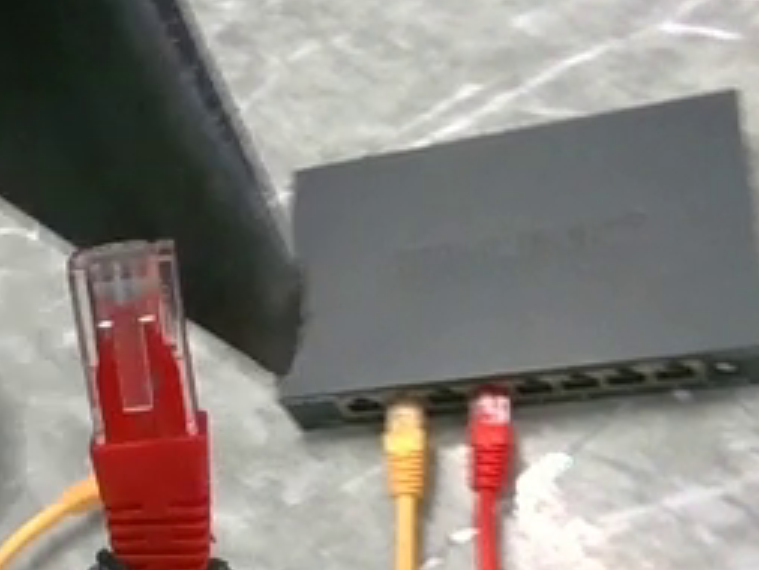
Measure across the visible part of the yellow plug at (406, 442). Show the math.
Real size ≈ 3.3 cm
Opposite edges: (406, 400), (406, 496)
Size in pixels = 496 − 400 = 96 px
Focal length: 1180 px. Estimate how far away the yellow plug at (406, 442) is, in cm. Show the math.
Distance from the camera = focal length × real size ÷ size in pixels = 1180 × 3.3 ÷ 96 = 40.6 cm
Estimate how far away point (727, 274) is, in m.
0.367
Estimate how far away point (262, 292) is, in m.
0.144
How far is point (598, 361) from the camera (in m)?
0.372
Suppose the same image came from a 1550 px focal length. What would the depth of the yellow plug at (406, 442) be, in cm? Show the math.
Distance from the camera = focal length × real size ÷ size in pixels = 1550 × 3.3 ÷ 96 = 53.3 cm
